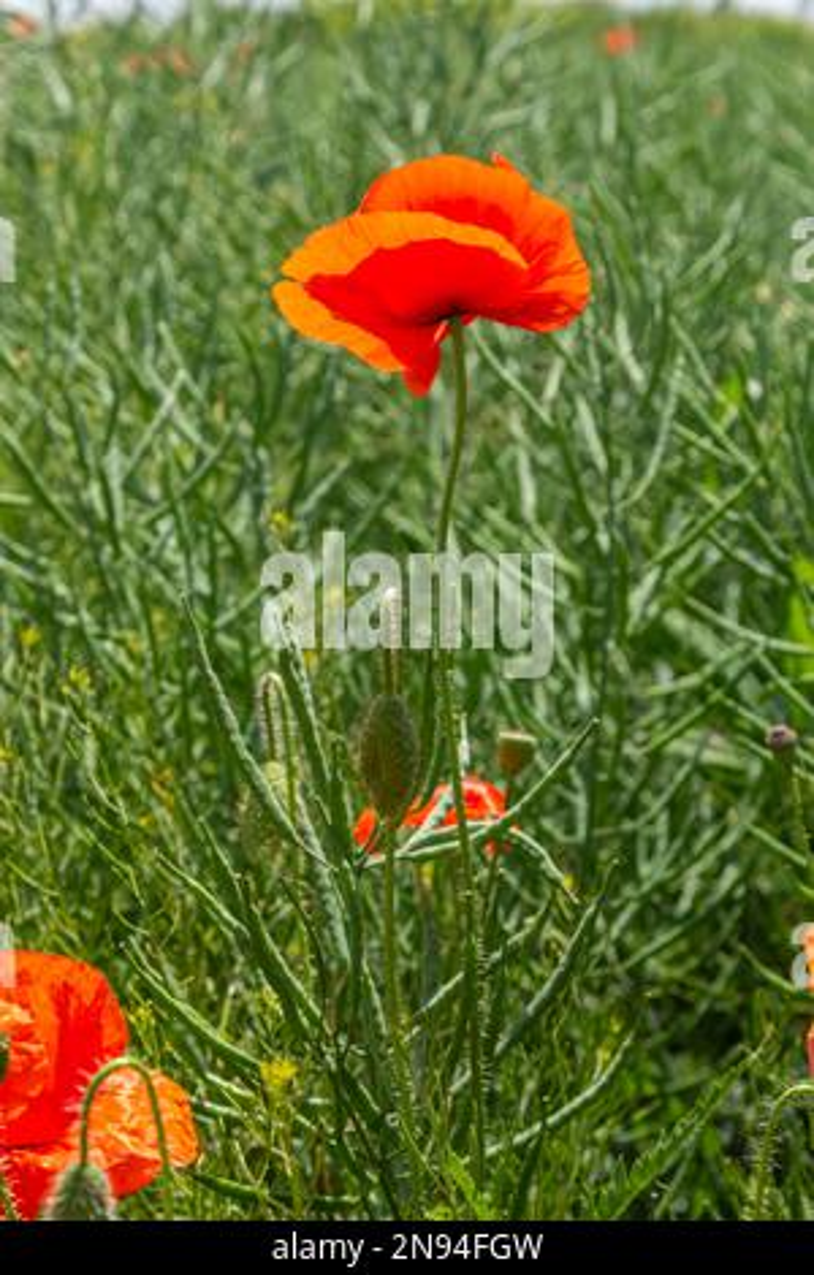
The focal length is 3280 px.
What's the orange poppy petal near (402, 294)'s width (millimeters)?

My estimate is 56 mm.

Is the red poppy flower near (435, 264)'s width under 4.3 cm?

no

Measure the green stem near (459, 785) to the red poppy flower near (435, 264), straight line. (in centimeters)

They're about 11.9 cm apart.

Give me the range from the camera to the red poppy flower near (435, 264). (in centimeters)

Close to 73.9 cm.

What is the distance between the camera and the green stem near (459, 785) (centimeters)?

Around 71.6 cm.

